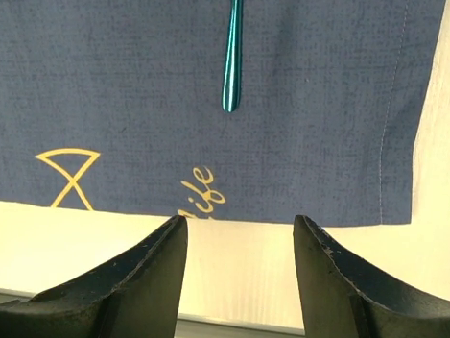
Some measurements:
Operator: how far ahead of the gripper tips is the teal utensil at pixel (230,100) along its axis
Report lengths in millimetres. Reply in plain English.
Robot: For the fingertips to be even with the teal utensil at pixel (230,100), the arm must advance 106 millimetres.
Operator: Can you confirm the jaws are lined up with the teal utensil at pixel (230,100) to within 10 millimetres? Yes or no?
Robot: No
